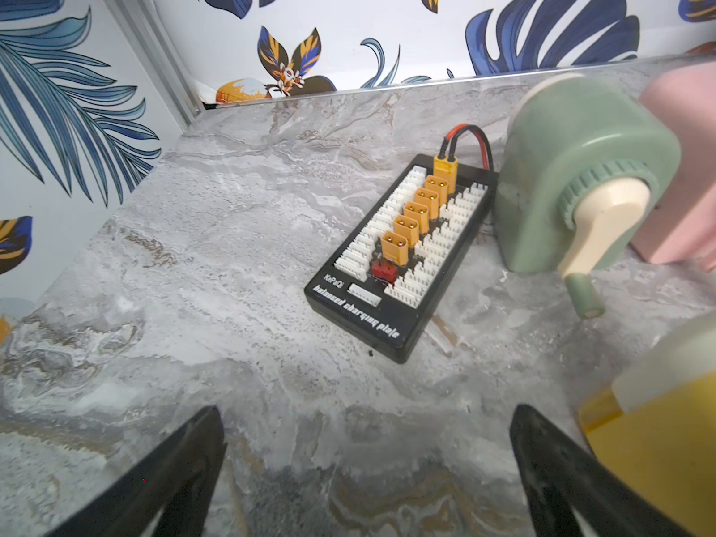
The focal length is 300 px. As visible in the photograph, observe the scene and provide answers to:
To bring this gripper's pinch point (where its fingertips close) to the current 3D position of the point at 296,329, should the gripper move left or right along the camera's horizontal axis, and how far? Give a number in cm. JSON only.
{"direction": "left", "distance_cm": 4.0}

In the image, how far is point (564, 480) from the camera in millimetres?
69

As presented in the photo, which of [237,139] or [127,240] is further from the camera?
[237,139]

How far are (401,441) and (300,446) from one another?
0.048m

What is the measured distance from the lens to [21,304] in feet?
0.899

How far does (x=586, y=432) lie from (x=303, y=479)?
0.124 meters

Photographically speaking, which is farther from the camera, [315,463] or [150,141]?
[150,141]

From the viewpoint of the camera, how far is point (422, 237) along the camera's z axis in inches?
7.43

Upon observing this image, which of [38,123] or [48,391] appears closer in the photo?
[48,391]

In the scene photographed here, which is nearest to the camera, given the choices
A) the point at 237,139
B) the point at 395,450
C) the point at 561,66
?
the point at 395,450

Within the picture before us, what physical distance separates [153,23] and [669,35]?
62.7 cm

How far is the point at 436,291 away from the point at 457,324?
0.87 inches

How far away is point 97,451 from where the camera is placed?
163mm

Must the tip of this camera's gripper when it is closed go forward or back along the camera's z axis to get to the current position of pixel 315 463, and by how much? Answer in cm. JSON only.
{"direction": "forward", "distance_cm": 4.4}

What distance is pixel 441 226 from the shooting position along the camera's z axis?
7.52 inches

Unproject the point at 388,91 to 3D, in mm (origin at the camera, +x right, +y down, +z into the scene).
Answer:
(37, -201, 354)

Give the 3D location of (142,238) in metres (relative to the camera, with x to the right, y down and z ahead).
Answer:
(-0.181, -0.024, 0.260)

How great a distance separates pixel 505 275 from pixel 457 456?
0.324 ft

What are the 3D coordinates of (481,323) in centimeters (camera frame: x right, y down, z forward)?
(6.9, 2.8, 16.6)

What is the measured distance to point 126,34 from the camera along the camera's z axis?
0.357 meters

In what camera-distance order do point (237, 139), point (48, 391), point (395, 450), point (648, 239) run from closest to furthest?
point (395, 450), point (648, 239), point (48, 391), point (237, 139)

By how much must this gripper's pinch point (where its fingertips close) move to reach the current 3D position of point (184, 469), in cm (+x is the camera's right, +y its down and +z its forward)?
(-4.7, 0.1, -1.8)

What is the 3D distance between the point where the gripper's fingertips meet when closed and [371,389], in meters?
0.060

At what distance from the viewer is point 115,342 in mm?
201

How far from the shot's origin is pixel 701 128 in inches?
4.91

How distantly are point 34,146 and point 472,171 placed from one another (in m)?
0.386

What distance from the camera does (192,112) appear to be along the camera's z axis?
0.437 meters
